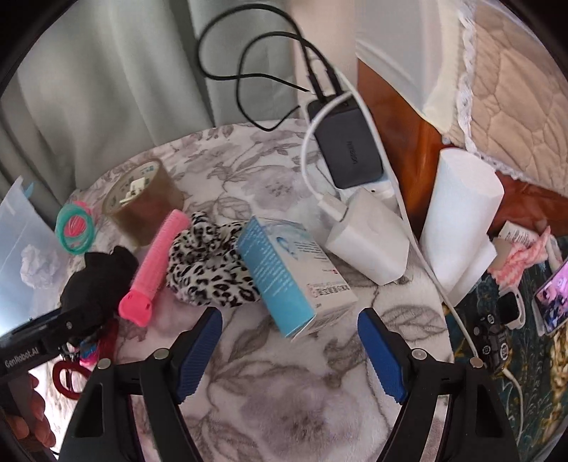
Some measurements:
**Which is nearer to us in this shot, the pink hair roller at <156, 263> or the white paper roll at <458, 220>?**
The white paper roll.

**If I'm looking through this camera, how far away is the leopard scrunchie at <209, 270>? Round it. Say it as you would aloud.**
Twelve centimetres.

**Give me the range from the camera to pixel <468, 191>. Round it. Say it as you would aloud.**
Eight centimetres.

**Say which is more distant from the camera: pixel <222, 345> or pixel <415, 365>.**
Pixel <222, 345>.

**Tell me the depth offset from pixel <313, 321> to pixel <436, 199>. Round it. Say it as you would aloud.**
Two centimetres.

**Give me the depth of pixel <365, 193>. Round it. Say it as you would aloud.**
Fourteen centimetres.

